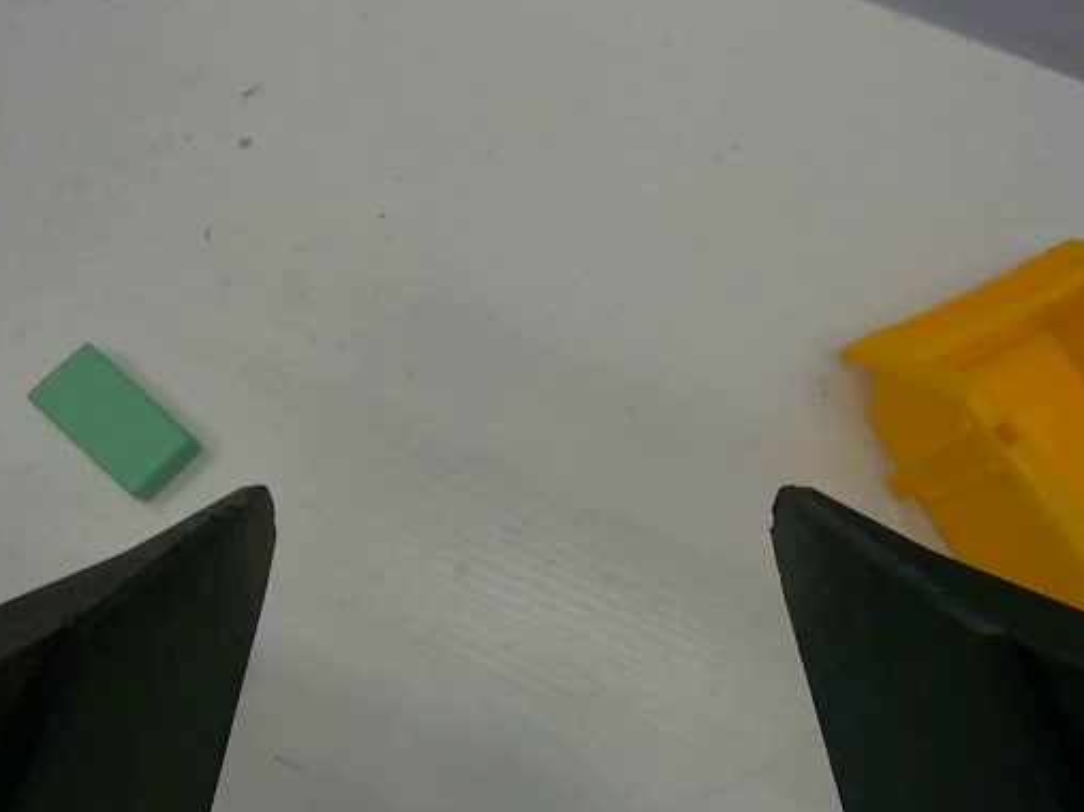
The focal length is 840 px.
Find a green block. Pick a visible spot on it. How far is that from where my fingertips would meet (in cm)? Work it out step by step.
Where the fingertips would meet: at (531, 486), depth ≈ 14.9 cm
Green block: at (97, 404), depth ≈ 30.5 cm
Forward = object depth - fingertip depth = 30.5 - 14.9 = 15.6 cm
Right of the fingertips ≈ -16.0 cm
Down from the fingertips ≈ -1.1 cm
Total distance = sqrt(forward^2 + right^2 + down^2) = sqrt(15.6^2 + (-16.0)^2 + (-1.1)^2) = 22.4 cm
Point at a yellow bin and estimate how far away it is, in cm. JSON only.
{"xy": [1038, 409], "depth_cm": 35.3}
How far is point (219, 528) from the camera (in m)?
0.12
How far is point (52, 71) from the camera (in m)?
0.36
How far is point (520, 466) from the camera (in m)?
0.32
